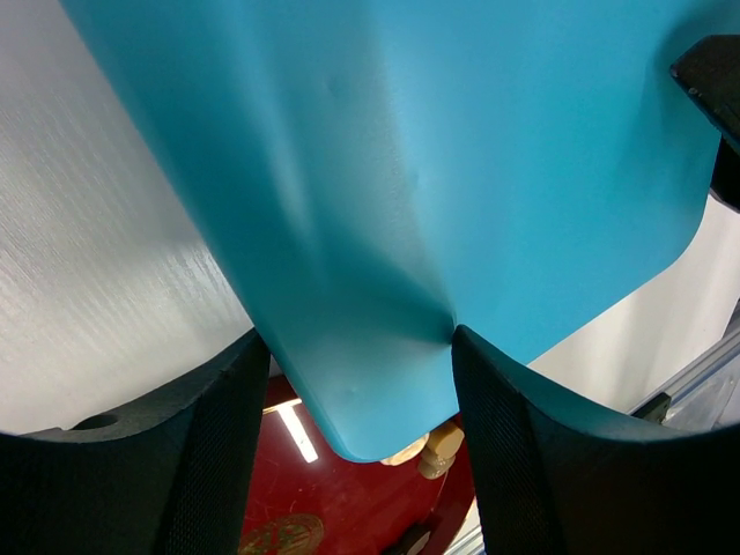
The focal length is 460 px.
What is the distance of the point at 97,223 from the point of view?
0.148m

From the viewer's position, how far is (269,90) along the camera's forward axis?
9.5cm

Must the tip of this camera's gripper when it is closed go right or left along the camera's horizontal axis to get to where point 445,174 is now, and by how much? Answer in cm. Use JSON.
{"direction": "right", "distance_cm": 2.5}

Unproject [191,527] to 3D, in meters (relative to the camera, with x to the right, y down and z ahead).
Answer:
(-0.032, 0.044, 0.080)

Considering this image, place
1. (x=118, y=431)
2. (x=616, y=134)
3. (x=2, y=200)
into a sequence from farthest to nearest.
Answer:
(x=616, y=134) > (x=2, y=200) > (x=118, y=431)

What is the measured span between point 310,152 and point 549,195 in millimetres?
90

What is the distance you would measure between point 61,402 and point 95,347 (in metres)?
0.027

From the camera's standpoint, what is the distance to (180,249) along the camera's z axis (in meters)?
0.166

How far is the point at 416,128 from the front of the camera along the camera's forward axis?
0.397 feet

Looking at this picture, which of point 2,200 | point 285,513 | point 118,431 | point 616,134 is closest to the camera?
point 118,431

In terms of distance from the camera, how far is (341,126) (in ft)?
0.359

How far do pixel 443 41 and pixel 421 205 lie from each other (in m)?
0.042

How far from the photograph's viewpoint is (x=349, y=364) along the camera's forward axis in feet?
0.441

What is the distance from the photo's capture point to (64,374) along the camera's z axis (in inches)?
6.55

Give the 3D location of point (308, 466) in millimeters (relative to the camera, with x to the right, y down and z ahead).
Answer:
(-36, 107, 260)

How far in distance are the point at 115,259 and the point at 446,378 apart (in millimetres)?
123

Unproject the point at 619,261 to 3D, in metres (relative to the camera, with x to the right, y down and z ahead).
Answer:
(0.103, -0.008, 0.188)

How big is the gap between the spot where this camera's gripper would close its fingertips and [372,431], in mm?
34

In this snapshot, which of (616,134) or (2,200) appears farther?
(616,134)

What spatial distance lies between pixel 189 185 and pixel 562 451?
8.6 centimetres

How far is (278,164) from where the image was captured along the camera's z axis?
0.337 ft

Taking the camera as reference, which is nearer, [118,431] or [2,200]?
[118,431]

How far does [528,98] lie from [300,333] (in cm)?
9.7

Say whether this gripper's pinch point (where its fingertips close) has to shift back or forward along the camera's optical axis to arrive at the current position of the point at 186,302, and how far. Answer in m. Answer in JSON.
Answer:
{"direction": "forward", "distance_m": 0.028}

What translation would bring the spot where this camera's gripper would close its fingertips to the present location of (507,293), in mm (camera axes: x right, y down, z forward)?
(52, -14, 12)

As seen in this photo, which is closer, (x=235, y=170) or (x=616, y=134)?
(x=235, y=170)

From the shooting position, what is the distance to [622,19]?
140 mm
